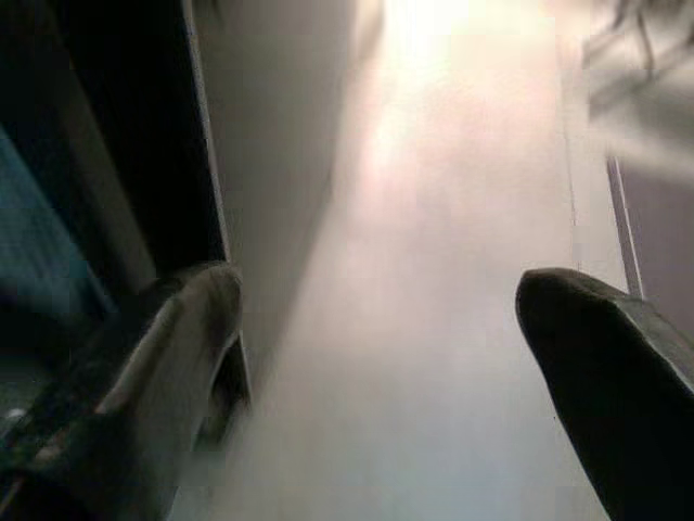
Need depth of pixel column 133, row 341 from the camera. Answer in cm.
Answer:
6.5
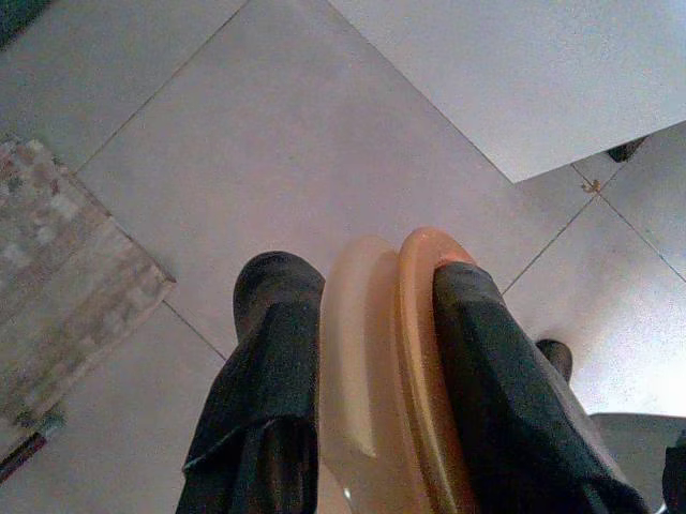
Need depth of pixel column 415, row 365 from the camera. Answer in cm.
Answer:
6.9
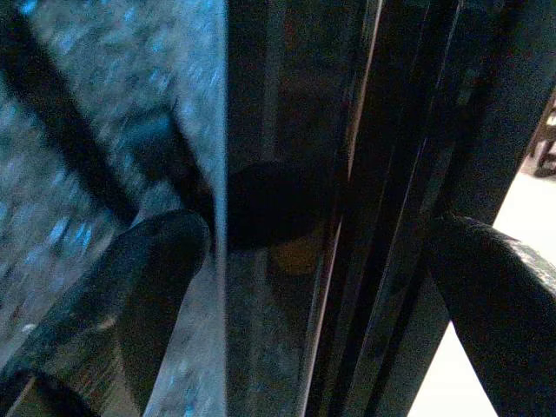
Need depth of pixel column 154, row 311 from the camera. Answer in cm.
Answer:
6.9
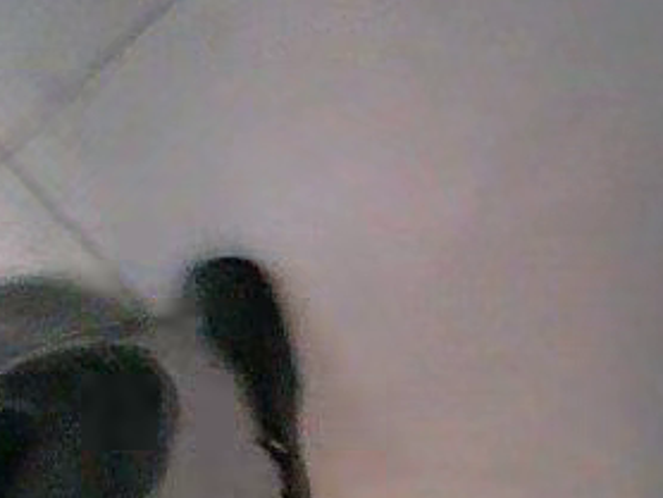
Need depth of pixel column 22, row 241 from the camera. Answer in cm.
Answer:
60.9
